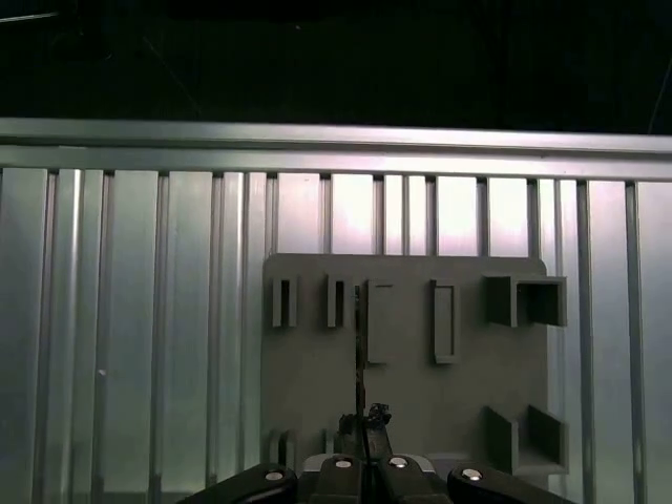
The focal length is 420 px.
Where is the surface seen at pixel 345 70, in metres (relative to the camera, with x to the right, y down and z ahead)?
(0.026, -0.501, 1.117)

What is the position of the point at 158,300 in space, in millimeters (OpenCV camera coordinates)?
(-128, 32, 298)

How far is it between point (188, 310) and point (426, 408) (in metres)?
0.186

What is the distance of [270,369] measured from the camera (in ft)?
0.966

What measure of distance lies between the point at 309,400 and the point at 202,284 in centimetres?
11.3

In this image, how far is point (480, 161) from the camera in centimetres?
31.7

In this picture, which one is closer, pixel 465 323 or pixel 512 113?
pixel 465 323

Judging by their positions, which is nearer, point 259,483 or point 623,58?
point 259,483

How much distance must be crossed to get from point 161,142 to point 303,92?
87.7 cm

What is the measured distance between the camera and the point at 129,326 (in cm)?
29.5

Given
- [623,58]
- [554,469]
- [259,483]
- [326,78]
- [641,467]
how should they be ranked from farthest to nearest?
[623,58]
[326,78]
[641,467]
[554,469]
[259,483]

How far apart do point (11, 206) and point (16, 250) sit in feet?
0.105

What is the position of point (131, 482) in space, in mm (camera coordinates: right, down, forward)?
(-145, 160, 290)

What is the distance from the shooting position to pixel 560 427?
10.42 inches

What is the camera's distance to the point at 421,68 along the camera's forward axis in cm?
113.0

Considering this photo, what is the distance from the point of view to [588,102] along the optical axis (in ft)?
3.847

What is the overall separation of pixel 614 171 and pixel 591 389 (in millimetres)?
169

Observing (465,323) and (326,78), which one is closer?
(465,323)

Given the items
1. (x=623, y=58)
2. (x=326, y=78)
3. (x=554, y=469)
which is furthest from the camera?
(x=623, y=58)

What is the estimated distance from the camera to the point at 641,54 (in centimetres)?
119.8

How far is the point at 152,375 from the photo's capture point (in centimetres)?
29.4

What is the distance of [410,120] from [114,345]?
1000 millimetres

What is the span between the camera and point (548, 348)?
31.0cm
